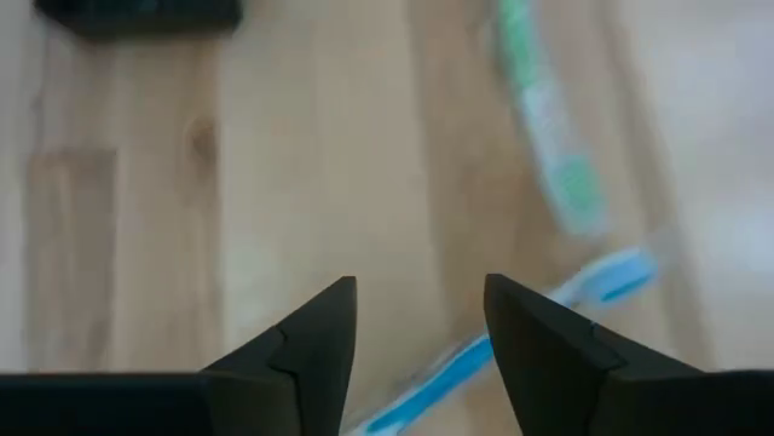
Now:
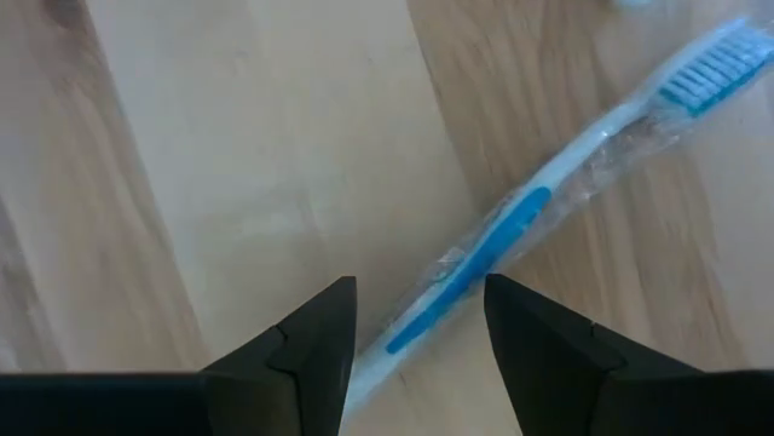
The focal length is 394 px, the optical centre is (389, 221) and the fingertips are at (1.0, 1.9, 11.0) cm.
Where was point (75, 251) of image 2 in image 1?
[153, 316]
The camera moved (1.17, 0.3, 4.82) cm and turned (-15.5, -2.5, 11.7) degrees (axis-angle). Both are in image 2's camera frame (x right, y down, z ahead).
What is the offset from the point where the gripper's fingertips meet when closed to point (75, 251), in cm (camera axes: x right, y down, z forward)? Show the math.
In image 1: (153, 316)
Lens distortion: small
Without the rotation = (153, 316) rotated by (15.5, 2.5, -11.7) degrees = (197, 248)
Disparity in x = 197 - 75 = 122 px
Pixels from centre = 197 - 389 = -192 px
Depth = (focal length × move right - pixels from centre × move ahead) / disparity = (394 × 1.17 - (-192) × 4.82) / 122 = (460.98 - (-925.44)) / 122 = 1386.42 / 122 = 11.4 cm
Right of the camera = (x - centre x) × depth / focal length = (75 - 389) × 11.4 / 394 = -9.1 cm
Down from the camera = (y - centre y) × depth / focal length = (251 - 221) × 11.4 / 394 = 0.9 cm
Offset = (right, down, depth) - fingertips = (-9.1, 0.9, 11.4) - (1.0, 1.9, 11.0) = (-10.1, -1.0, 0.4) cm
Between the fingers? no
